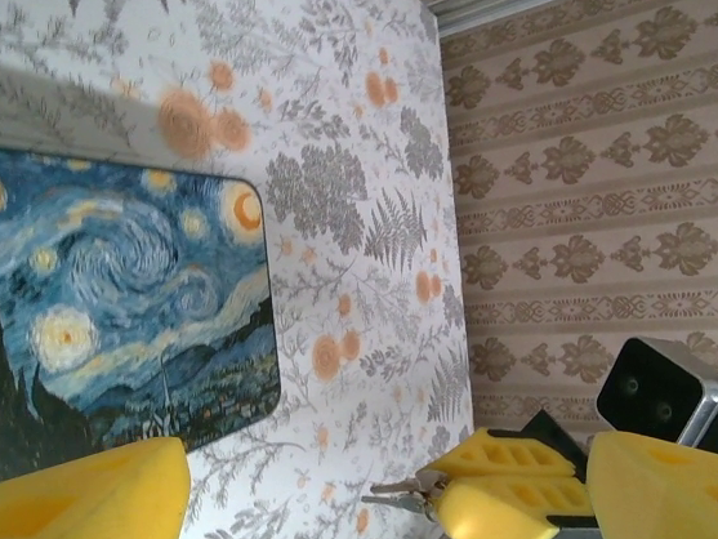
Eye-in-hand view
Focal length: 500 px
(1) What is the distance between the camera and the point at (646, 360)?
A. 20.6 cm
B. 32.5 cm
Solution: A
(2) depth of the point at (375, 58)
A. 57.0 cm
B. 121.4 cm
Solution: A
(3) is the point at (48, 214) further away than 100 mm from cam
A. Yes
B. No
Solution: A
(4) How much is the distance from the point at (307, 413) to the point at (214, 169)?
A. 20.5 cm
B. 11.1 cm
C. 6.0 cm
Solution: A
